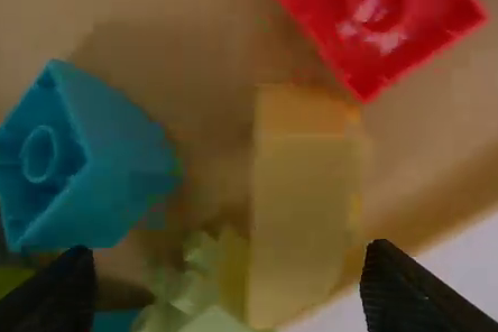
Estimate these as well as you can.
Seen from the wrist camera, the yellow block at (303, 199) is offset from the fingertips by 1.5 cm right.
